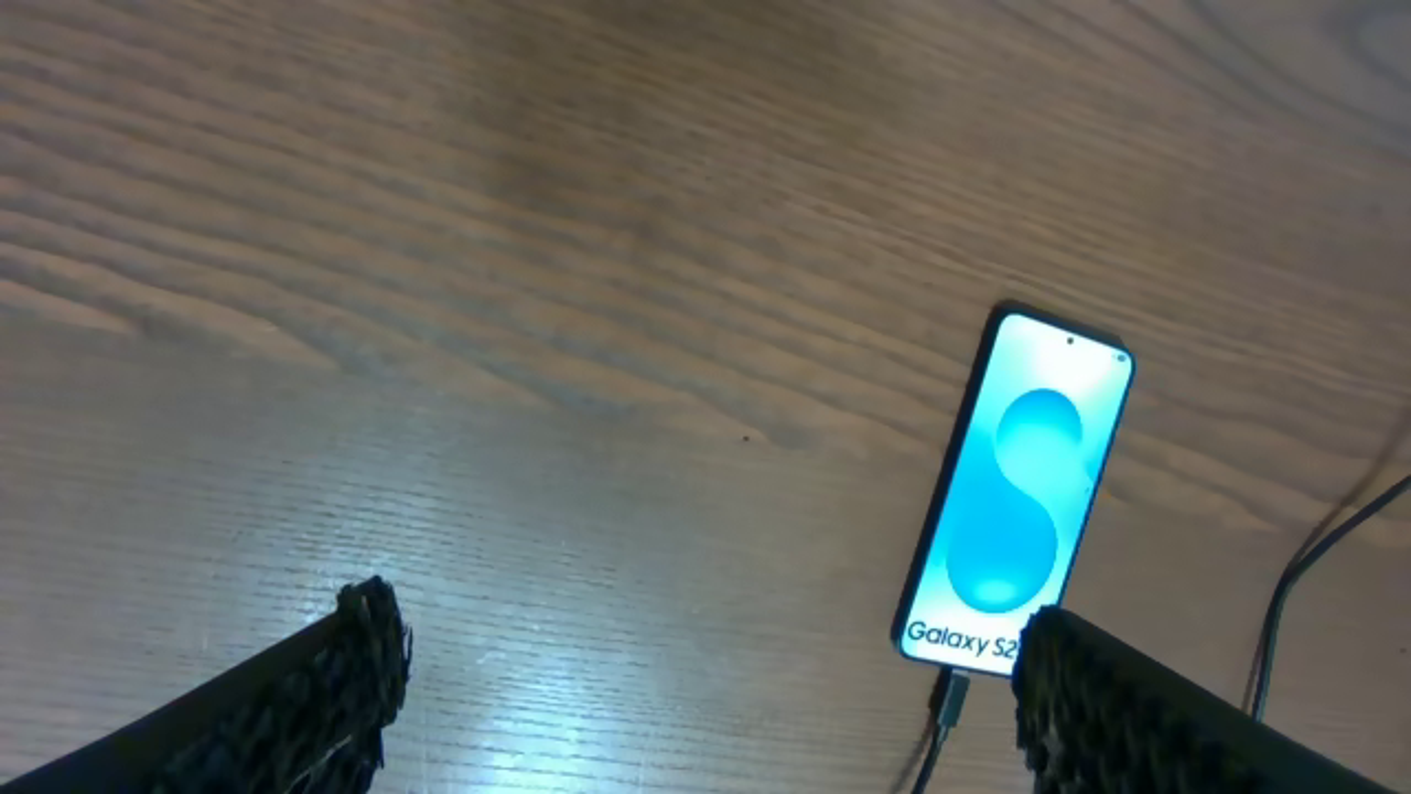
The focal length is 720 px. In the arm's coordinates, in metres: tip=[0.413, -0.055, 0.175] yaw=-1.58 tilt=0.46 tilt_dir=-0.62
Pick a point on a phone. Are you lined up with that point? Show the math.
Phone: pixel (1019, 486)
Where the gripper would land: (573, 445)
Error right in the image ≈ 0.191 m
Error up in the image ≈ -0.021 m
Image right, in the arm's axes = (cos(yaw), sin(yaw)) = (cos(-1.58), sin(-1.58)) = (-0.009, -1.000)
Image up, in the arm's axes = (-sin(yaw), cos(yaw)) = (1.000, -0.009)
Move = error right × image right + error up × image up = 0.191 × (-0.009, -1.000) + (-0.021) × (1.000, -0.009) = (-0.023, -0.191) m
New position = tip + move = (0.413, -0.055) + (-0.023, -0.191) = (0.390, -0.246) m
Length of the move = √((-0.023)² + (-0.191)²) = 0.192 m
Lined up (within 0.02 m)? 0.192 ≥ 0.02, so no
